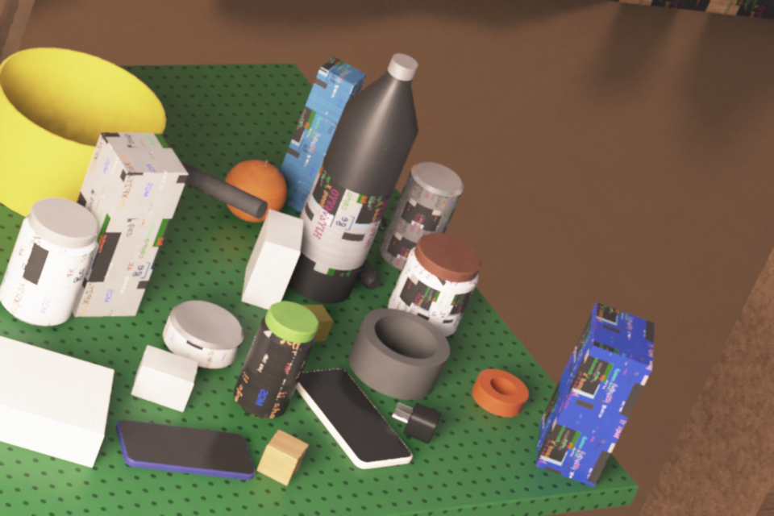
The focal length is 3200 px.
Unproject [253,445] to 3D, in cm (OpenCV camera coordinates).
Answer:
(-14.3, 20.0, 341.7)

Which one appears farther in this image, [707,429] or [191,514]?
[707,429]

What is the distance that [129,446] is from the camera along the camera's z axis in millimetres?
3328

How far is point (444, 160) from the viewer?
583.7cm

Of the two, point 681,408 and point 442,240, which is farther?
point 681,408

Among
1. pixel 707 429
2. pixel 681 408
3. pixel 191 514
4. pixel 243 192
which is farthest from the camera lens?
pixel 681 408

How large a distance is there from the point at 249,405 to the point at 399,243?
1.345 feet

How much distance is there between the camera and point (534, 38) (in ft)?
20.839

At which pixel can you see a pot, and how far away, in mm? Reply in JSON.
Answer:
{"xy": [79, 115], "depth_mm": 3767}

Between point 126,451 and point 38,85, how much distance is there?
0.592m

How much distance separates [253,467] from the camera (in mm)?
3373

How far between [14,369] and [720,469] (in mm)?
1805

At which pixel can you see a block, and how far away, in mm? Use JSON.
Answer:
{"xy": [164, 378], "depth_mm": 3400}

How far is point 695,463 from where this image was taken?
490.6cm

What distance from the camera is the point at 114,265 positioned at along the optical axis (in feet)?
11.392

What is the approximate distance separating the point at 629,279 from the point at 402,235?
78.40 inches

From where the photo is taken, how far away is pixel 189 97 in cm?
395.8

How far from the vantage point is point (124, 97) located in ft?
12.257

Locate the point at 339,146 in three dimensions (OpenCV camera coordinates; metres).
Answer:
(-0.054, -0.126, 3.594)
